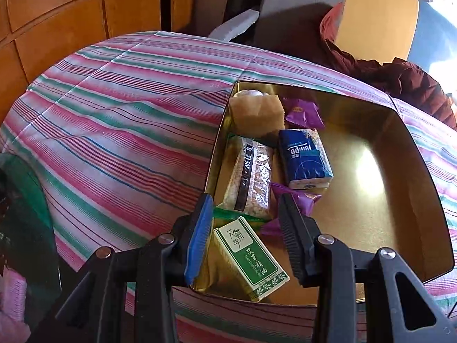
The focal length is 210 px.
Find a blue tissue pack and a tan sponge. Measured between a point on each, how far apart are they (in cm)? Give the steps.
Blue tissue pack: at (305, 159), depth ~ 23.5 cm
Tan sponge: at (257, 110), depth ~ 24.9 cm
Gap in the image plane ~ 7.8 cm
Depth gap = 24.9 - 23.5 = 1.4 cm
Straight-line distance = sqrt(gap in the image plane**2 + depth gap**2) = sqrt(7.8**2 + 1.4**2) = 7.9 cm
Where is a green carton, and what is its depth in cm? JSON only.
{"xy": [250, 260], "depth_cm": 15.2}
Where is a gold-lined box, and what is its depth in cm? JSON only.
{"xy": [420, 176], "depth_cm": 21.9}
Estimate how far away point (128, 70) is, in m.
0.401
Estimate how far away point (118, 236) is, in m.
0.178
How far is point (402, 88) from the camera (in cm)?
57.1
